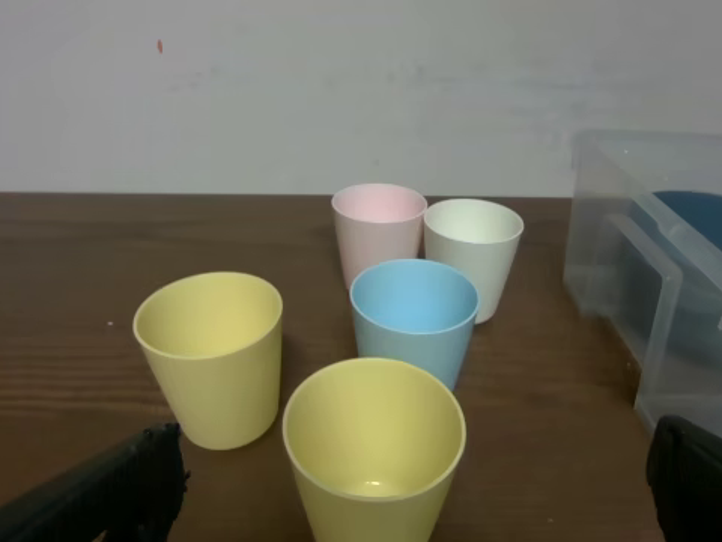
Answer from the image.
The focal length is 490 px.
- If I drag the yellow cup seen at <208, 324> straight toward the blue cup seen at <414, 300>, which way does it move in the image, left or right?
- Right.
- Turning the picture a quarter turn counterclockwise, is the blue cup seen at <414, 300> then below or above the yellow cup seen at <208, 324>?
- Above.
